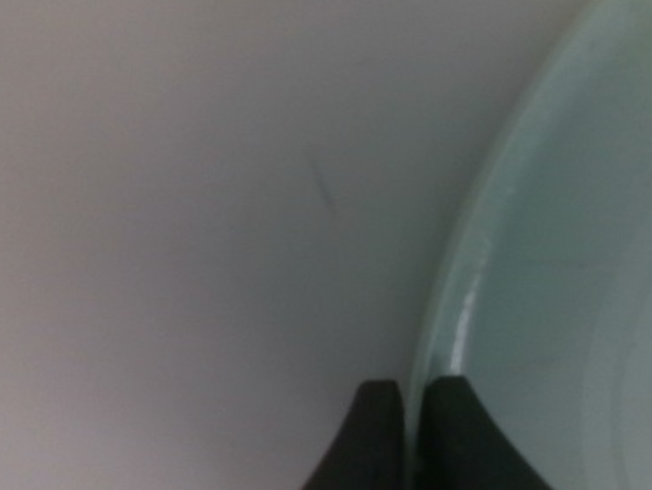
From where this photo was taken, how far away is the spot at (117, 49) (cm)?
Answer:
11.2 cm
Tell me how far into the scene the spot at (203, 452) sits, measured from the camera. I need it in cm.
Answer:
12.5 cm
If I drew a straight line from the spot at (516, 118) to the spot at (32, 310), how long would it be (cm)?
Answer:
7.6 cm
